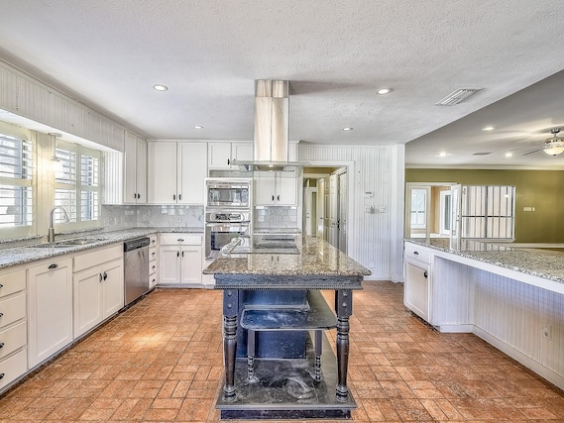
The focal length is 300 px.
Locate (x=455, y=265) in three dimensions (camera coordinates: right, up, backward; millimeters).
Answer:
(1714, -539, -3044)

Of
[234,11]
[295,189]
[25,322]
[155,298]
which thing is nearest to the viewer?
[234,11]

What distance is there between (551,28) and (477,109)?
1.57 m

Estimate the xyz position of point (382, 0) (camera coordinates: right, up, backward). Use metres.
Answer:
(0.51, 1.08, -1.56)

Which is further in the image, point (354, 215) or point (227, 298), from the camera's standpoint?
point (354, 215)

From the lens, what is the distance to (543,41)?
1932 mm

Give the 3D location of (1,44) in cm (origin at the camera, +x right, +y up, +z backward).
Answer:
(-184, 110, -196)

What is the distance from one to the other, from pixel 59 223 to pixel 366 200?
434 cm

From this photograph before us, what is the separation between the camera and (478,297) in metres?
3.00

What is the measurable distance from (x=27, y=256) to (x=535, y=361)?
12.6ft

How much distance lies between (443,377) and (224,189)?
134 inches

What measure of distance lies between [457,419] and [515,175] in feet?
30.0

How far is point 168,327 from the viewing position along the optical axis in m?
3.12

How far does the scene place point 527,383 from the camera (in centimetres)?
220

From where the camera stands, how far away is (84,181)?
12.0ft

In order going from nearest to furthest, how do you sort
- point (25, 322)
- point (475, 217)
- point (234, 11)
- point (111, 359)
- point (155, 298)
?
point (234, 11) → point (25, 322) → point (111, 359) → point (155, 298) → point (475, 217)

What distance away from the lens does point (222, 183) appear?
14.7 ft

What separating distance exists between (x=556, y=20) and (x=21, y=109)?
365 cm

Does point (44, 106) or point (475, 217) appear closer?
point (44, 106)

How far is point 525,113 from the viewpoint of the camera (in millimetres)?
3735

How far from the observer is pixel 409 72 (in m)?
2.40

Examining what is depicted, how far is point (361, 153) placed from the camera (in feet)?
17.1

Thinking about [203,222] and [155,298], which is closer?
[155,298]
